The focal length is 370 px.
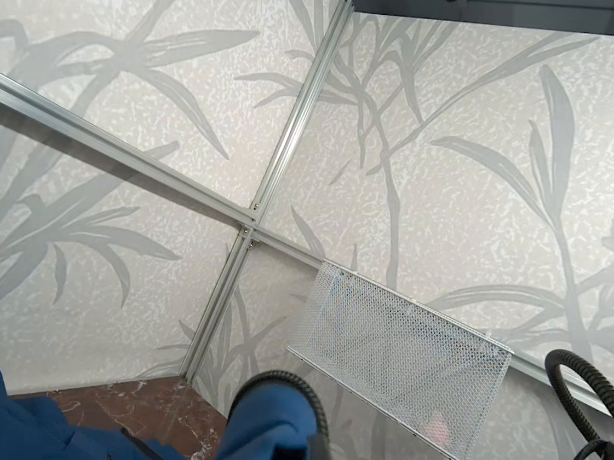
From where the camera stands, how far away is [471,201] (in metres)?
0.728

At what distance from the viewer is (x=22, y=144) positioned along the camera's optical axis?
49.2cm

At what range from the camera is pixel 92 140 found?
0.530 metres

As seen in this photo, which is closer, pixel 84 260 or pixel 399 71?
pixel 84 260

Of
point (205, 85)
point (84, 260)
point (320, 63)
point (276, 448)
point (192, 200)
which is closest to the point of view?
point (276, 448)

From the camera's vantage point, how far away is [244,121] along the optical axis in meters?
0.812

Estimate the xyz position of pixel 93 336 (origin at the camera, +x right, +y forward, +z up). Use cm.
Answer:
(-39.4, 66.8, -18.4)

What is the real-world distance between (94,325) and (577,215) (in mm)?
880

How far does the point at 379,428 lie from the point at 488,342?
0.257 metres

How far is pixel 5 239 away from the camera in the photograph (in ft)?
1.677

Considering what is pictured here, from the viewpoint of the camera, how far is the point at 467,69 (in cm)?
79.3

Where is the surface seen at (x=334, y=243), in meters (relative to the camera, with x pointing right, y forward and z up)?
(0.062, 0.832, -0.030)

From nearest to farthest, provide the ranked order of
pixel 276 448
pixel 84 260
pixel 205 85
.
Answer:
pixel 276 448 → pixel 84 260 → pixel 205 85

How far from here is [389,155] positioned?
825mm

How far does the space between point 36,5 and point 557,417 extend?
0.926 metres

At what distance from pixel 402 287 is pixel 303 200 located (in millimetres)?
304

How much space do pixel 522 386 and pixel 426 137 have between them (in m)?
0.480

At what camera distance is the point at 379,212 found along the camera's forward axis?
31.65 inches

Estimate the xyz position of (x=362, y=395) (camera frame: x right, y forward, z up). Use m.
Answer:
(0.101, 0.659, -0.281)

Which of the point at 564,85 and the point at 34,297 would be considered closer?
the point at 34,297

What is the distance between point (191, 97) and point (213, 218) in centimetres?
24.8

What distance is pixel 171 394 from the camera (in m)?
0.744
